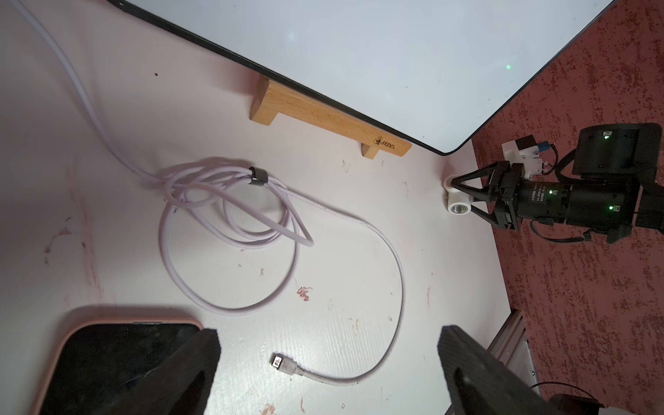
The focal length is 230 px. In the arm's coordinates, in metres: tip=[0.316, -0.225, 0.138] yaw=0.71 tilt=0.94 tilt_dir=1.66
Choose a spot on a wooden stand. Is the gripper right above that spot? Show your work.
Wooden stand: pixel (277, 98)
Going straight down, the gripper lands at: (232, 303)
Gap right in the picture: about 0.005 m
Gap up in the picture: about 0.151 m
Picture right, in the arm's axes = (cos(yaw), sin(yaw)) = (cos(0.71), sin(0.71)) = (0.758, 0.652)
Picture up, in the arm's axes = (-sin(yaw), cos(yaw)) = (-0.652, 0.758)
Move = gap right * picture right + gap up * picture up = 0.005 * (0.758, 0.652) + 0.151 * (-0.652, 0.758) = (-0.095, 0.118) m
Goal = tip + move = (0.316, -0.225) + (-0.095, 0.118) = (0.221, -0.107) m
Distance to move = sqrt((-0.095)^2 + 0.118^2) = 0.151 m
Lined up (within 0.02 m)? 0.151 >= 0.02, so no
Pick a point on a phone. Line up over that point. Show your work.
Phone: pixel (111, 352)
Going straight down, the gripper lands at: (232, 303)
Gap right in the picture: about -0.071 m
Gap up in the picture: about -0.020 m
Picture right, in the arm's axes = (cos(yaw), sin(yaw)) = (cos(0.71), sin(0.71)) = (0.758, 0.652)
Picture up, in the arm's axes = (-sin(yaw), cos(yaw)) = (-0.652, 0.758)
Move = gap right * picture right + gap up * picture up = -0.071 * (0.758, 0.652) + (-0.020) * (-0.652, 0.758) = (-0.041, -0.061) m
Goal = tip + move = (0.316, -0.225) + (-0.041, -0.061) = (0.275, -0.286) m
Distance to move = sqrt((-0.041)^2 + (-0.061)^2) = 0.073 m
Lined up already (within 0.02 m)? 0.073 >= 0.02, so no
